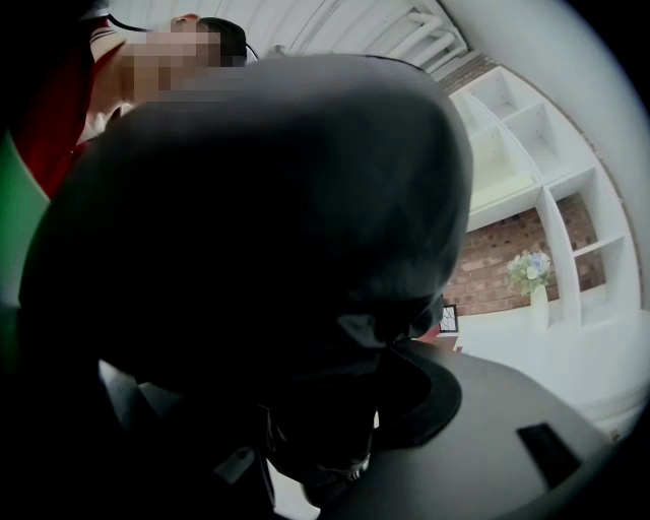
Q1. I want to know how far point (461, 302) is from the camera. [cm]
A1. In camera coordinates, point (461, 302) has a depth of 68.4 cm.

